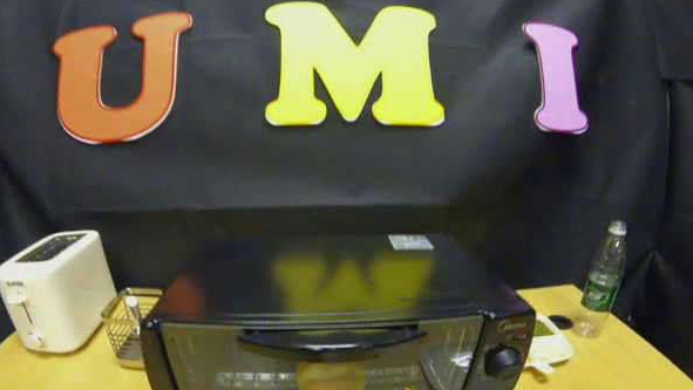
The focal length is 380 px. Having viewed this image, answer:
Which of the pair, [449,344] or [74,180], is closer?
[449,344]

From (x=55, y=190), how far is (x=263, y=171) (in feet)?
1.499

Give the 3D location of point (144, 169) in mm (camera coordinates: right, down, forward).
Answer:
(-387, -67, 650)

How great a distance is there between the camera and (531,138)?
71.9cm

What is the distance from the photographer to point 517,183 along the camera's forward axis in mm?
729

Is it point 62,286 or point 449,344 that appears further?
point 62,286

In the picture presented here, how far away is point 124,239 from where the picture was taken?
2.148 ft

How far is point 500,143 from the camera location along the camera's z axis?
0.713 m

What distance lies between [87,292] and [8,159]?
44.1 cm

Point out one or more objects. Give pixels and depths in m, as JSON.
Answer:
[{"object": "closed oven", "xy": [330, 332], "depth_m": 0.254}]

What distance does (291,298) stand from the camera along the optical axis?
0.295 metres

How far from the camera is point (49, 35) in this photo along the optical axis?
0.560 m

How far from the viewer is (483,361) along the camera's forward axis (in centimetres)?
27.5

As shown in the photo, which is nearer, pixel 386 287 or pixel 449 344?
pixel 449 344

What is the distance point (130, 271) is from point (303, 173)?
42.5cm

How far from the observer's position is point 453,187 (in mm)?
717

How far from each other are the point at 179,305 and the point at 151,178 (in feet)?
1.559

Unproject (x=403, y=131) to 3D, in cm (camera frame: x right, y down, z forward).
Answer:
(11.2, -14.1, 71.3)
